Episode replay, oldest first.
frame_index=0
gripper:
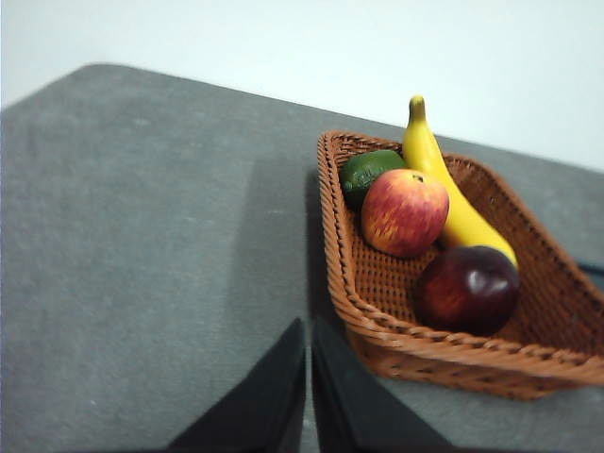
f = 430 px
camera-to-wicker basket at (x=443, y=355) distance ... 0.22 m
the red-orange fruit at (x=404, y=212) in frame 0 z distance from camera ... 0.33 m
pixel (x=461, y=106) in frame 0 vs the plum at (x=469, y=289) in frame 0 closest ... The plum at (x=469, y=289) in frame 0
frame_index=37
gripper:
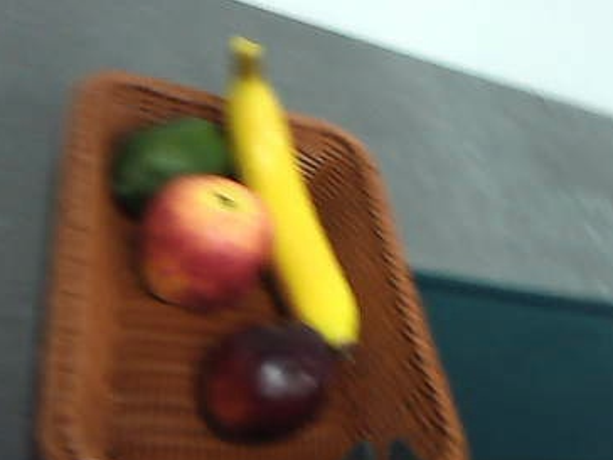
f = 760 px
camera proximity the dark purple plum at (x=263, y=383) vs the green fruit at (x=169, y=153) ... The dark purple plum
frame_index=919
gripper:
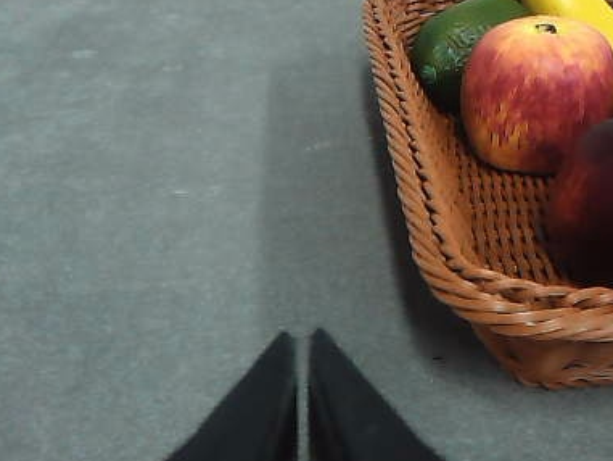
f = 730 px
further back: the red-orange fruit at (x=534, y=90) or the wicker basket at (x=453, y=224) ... The red-orange fruit
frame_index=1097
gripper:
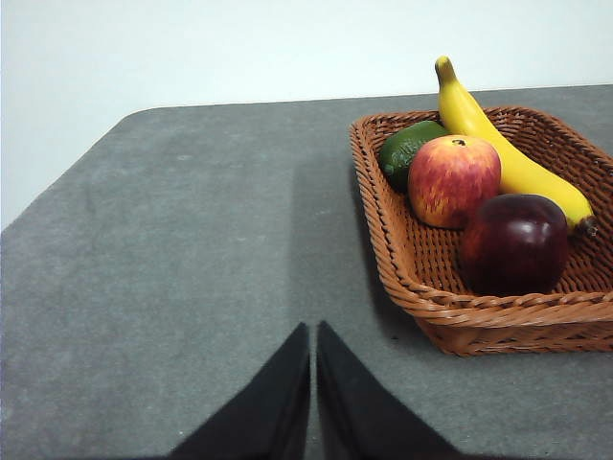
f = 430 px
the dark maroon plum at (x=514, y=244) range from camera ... 0.25 m
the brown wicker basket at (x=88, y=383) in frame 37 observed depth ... 0.34 m
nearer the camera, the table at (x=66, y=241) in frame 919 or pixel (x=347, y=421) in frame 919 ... Pixel (x=347, y=421) in frame 919
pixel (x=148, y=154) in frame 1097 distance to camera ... 0.54 m
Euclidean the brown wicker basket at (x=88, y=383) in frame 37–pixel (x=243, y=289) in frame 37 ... 0.11 m
